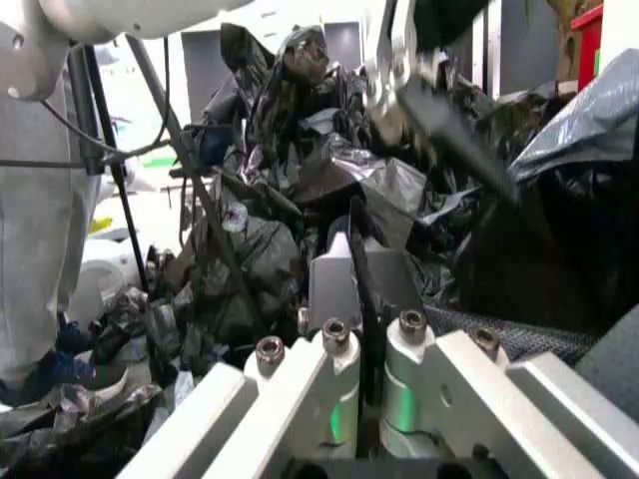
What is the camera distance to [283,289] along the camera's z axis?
2.394 feet

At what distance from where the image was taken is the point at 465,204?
61.4 cm

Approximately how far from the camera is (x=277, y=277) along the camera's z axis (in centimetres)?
72.8

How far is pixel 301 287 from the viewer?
0.733 metres
